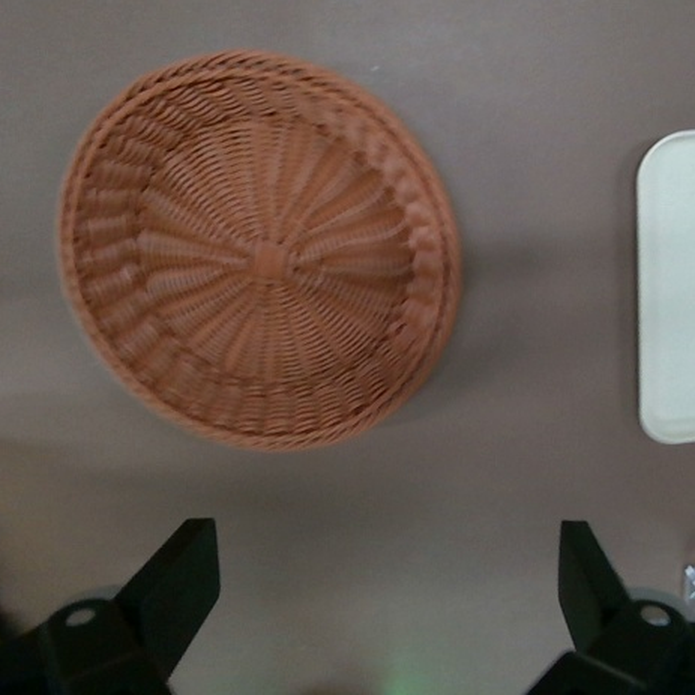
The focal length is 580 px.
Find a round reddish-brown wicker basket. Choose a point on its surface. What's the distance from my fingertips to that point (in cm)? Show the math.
Where the fingertips would meet: at (393, 529), depth: about 16.3 cm
Round reddish-brown wicker basket: at (260, 243), depth: about 45.9 cm
Ahead = object depth - fingertip depth = 45.9 - 16.3 = 29.6 cm
Right of the fingertips: about -12.7 cm
Down from the fingertips: about -13.0 cm
Total distance = sqrt(ahead^2 + right^2 + down^2) = sqrt(29.6^2 + (-12.7)^2 + (-13.0)^2) = 34.7 cm
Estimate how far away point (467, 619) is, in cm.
60.0
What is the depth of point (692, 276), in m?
0.484
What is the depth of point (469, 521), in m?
0.562
